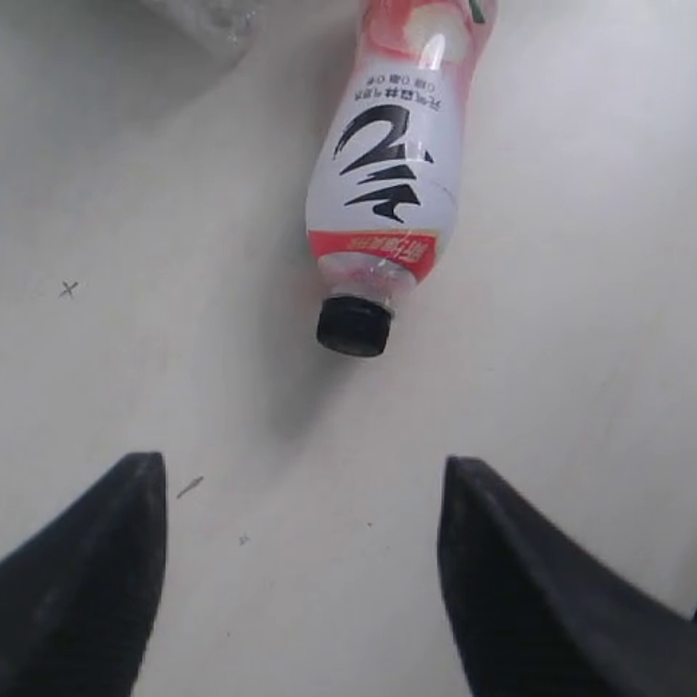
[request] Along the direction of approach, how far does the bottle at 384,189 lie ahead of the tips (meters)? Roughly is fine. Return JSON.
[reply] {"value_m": 0.19}
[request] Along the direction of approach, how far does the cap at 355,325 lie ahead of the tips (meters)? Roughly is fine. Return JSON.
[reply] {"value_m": 0.17}
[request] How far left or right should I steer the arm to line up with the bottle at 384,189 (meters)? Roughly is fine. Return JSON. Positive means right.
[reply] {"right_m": 0.03}
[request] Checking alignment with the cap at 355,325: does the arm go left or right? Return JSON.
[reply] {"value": "right"}
